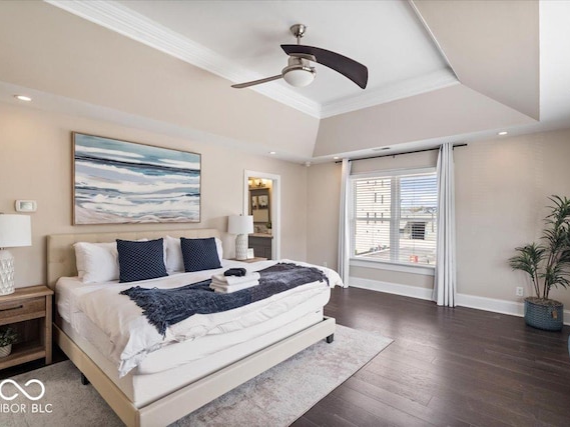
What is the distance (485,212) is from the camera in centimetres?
449

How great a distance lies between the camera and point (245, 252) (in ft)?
16.0

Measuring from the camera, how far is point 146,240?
3508 mm

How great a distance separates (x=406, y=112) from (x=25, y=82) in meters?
4.17

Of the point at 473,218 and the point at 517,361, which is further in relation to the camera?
the point at 473,218

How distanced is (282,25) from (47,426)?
363 centimetres

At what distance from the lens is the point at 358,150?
5.11 metres

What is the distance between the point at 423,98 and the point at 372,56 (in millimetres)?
1051

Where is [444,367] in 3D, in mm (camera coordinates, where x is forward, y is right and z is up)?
(2832, 1530, -1478)

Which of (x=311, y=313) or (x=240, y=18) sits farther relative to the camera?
(x=311, y=313)

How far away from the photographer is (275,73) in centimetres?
378

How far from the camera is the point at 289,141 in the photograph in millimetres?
4988

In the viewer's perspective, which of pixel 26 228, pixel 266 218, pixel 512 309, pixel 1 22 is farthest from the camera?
pixel 266 218

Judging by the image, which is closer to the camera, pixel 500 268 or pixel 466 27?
pixel 466 27

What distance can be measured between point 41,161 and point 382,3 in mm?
3607

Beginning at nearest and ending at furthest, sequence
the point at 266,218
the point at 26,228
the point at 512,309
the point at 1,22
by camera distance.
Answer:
the point at 1,22 < the point at 26,228 < the point at 512,309 < the point at 266,218

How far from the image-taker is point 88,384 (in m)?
2.59

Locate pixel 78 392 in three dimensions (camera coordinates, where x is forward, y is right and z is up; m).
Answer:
(2.48, -1.66, -1.44)

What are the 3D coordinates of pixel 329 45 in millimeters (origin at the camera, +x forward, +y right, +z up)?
(3076, 458, 1731)

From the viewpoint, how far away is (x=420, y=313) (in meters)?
4.38

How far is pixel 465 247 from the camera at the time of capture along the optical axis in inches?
184

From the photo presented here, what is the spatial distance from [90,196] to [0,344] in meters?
1.59

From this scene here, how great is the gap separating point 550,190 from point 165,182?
526cm
